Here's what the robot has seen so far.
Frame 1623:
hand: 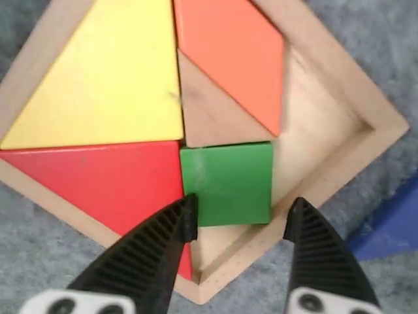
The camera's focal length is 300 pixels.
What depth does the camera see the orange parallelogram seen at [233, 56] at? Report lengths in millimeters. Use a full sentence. From where the picture was taken, the orange parallelogram seen at [233, 56] is about 108 millimetres away.
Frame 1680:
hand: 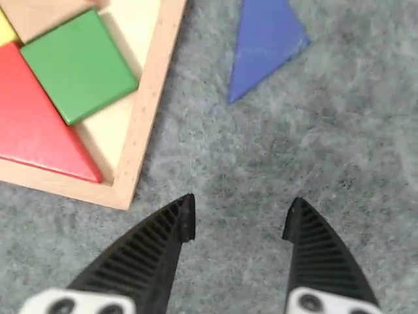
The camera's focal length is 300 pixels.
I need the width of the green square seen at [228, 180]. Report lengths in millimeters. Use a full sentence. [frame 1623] A gripper closing on the green square seen at [228, 180] needs an opening of about 37 millimetres.
